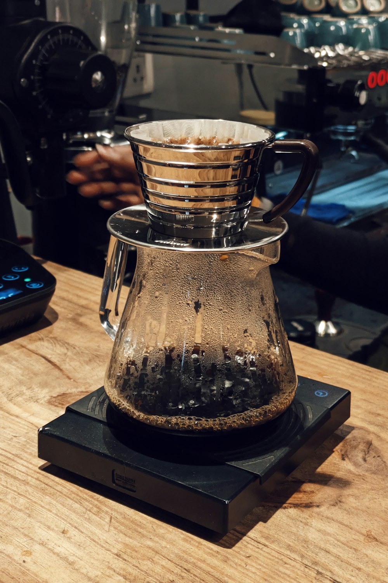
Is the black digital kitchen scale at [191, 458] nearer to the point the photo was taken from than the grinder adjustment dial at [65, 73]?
yep
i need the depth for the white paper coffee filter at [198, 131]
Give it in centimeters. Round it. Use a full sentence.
From the viewpoint of this photo, the white paper coffee filter at [198, 131] is 69 cm away.
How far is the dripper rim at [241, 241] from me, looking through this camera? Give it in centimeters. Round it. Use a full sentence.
The camera is separated from the dripper rim at [241, 241] by 65 cm.
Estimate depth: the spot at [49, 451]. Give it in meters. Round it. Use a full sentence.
Along the camera's viewing axis, the spot at [49, 451] is 0.71 m out.
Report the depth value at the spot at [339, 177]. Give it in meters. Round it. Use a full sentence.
The spot at [339, 177] appears at a camera distance of 1.40 m.
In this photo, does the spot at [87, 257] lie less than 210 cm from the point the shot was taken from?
yep
